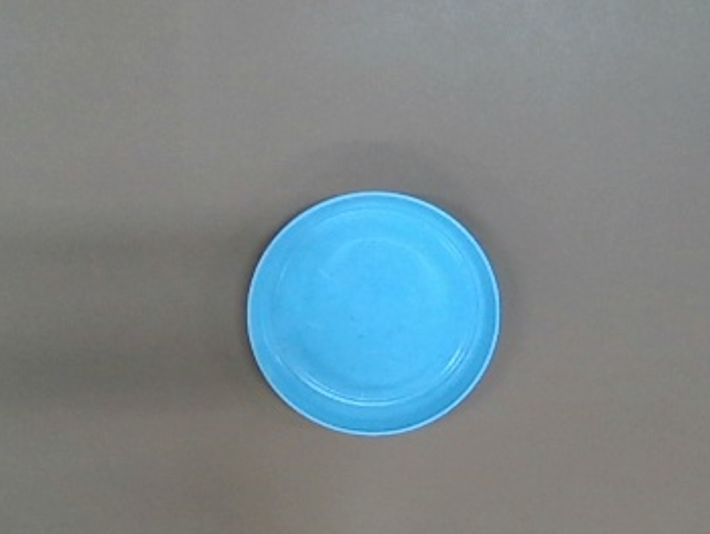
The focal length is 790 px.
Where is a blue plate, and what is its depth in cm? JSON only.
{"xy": [376, 295], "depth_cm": 62.8}
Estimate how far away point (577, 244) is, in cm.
62.6
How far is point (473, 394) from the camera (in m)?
0.65
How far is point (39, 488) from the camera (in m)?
0.67
